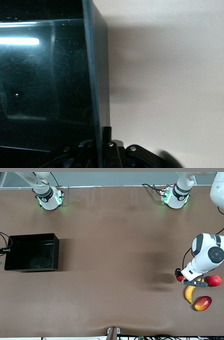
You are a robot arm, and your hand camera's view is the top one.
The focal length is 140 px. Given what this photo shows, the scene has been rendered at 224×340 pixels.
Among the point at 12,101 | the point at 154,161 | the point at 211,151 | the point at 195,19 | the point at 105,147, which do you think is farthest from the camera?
the point at 211,151

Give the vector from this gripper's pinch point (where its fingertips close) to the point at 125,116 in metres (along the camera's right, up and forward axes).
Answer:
(0.034, -0.002, 0.098)

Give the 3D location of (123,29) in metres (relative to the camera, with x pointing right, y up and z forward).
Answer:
(0.016, 0.081, 0.197)

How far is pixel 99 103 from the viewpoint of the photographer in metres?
0.108

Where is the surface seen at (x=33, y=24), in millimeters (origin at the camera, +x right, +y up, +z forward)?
(-105, 80, 178)

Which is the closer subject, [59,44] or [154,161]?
[154,161]

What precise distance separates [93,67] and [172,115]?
0.207m

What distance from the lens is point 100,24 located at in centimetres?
11.9

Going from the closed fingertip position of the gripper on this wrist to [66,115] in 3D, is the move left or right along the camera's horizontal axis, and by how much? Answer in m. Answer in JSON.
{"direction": "left", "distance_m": 0.066}

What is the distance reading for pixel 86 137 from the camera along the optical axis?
0.223 metres

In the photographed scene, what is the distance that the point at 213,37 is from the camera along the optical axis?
0.587ft

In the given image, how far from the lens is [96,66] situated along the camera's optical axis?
9.6 cm

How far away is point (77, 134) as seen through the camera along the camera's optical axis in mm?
225

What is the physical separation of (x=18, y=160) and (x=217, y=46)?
0.355 meters

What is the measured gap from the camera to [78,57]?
0.185m

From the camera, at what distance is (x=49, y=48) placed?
187 millimetres

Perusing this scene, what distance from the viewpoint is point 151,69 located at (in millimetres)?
214

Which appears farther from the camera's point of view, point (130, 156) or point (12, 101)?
point (12, 101)

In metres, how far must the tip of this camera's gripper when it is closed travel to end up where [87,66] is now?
0.091

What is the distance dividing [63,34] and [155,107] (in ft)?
0.616

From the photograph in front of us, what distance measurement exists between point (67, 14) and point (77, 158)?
150 mm

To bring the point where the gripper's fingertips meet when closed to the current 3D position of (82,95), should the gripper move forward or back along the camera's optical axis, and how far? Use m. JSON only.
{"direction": "forward", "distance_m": 0.041}

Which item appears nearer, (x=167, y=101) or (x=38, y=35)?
(x=38, y=35)

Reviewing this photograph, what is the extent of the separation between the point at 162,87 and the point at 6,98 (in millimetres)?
261

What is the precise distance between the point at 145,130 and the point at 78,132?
0.129m

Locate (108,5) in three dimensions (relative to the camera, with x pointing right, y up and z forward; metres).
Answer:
(-0.007, 0.110, 0.188)

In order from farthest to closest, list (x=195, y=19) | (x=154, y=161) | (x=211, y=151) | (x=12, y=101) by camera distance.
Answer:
(x=211, y=151) > (x=12, y=101) > (x=195, y=19) > (x=154, y=161)
